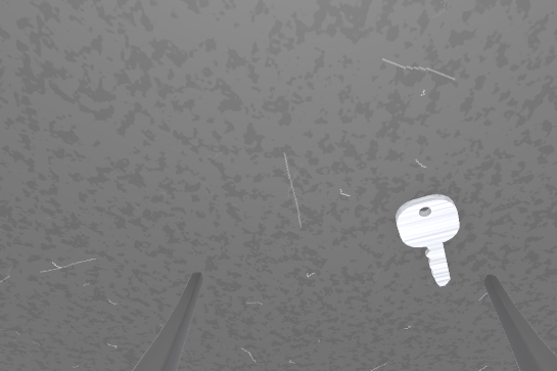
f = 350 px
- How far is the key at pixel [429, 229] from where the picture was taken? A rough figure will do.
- 0.12 m
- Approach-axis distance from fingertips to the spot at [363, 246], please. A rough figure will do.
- 0.01 m
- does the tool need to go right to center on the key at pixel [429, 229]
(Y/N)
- Y
